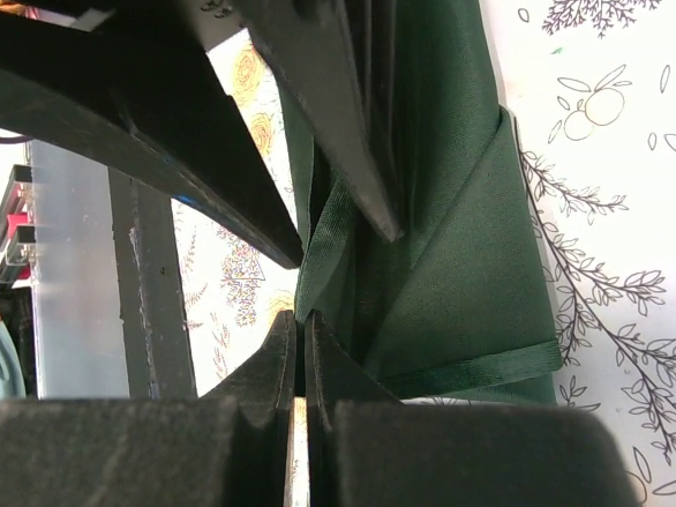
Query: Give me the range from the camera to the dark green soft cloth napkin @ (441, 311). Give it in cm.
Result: roughly 14.6 cm
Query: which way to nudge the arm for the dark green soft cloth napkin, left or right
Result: right
